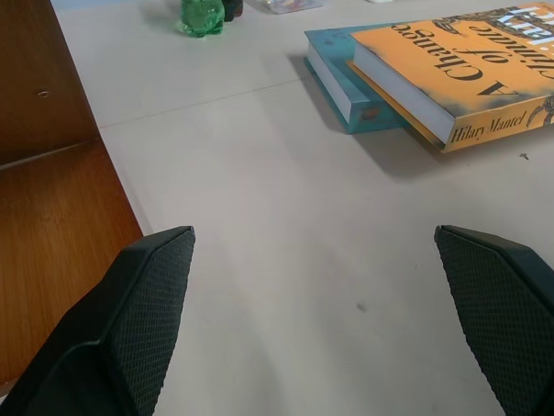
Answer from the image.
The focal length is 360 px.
When you look at this photo, can you tell me which of the two, pixel <248, 300> or pixel <130, 231>, is positioned farther away from the camera that took it? Answer: pixel <130, 231>
What's the z-distance of pixel <279, 134> from the camera (cm)? A rough figure will do. Answer: 33
Distance from camera: which is greater, pixel <213, 221> or pixel <379, 373>? Answer: pixel <213, 221>
Is the camera more than 11 cm away from pixel <17, 84>? Answer: yes
Could you work out the distance between pixel <130, 231> and pixel <379, 373> (cm)? A rough figure will do. Answer: 18
